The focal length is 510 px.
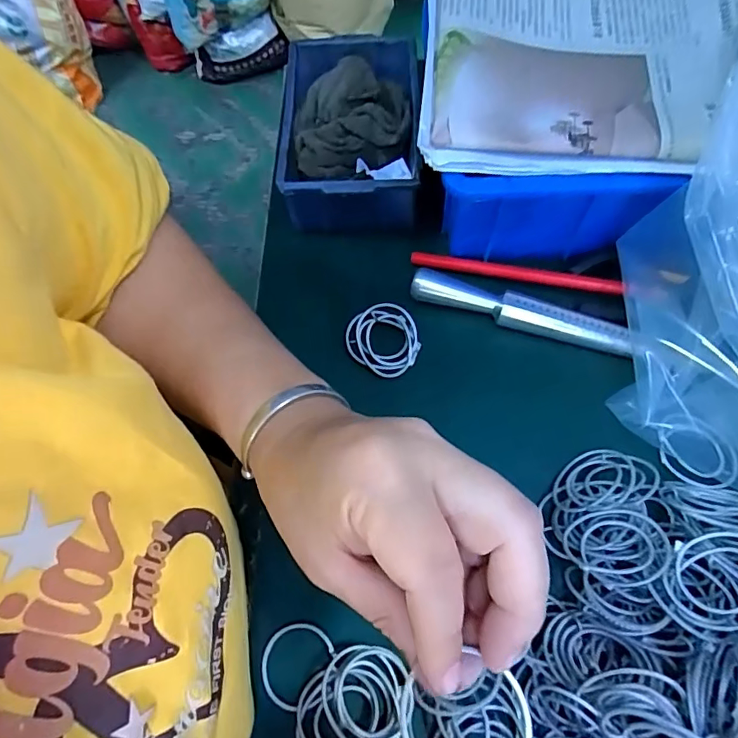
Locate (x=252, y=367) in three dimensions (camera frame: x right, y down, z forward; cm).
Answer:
(-5.3, -0.1, 22.9)

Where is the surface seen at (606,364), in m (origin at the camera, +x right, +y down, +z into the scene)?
(0.154, -0.003, 0.328)

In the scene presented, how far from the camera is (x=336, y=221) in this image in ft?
1.190

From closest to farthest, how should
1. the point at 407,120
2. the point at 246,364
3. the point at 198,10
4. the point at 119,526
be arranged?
1. the point at 119,526
2. the point at 246,364
3. the point at 407,120
4. the point at 198,10

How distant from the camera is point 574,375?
0.339 meters

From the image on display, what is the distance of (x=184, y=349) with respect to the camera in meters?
0.232

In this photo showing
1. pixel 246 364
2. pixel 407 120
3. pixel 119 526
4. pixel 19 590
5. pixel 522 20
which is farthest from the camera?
pixel 407 120

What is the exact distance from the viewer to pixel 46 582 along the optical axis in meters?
0.143

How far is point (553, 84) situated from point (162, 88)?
1605 mm

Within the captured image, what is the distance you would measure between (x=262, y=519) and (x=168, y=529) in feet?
0.428

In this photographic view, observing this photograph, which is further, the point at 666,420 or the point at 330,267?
the point at 330,267

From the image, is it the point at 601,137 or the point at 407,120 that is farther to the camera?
the point at 407,120

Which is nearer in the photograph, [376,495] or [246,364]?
[376,495]

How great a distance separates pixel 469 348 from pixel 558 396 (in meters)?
0.068

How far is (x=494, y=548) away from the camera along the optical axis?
0.154m

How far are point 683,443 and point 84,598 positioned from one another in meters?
0.316

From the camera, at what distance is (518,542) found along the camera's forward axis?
150 mm

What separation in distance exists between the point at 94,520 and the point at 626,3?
40.3cm

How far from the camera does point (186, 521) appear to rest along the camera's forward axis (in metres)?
0.184

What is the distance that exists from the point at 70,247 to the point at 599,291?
29.9 centimetres

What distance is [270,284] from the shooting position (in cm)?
36.3

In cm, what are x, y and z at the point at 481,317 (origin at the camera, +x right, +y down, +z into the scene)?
(7.7, -3.5, 34.4)

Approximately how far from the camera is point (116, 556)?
15.8 centimetres
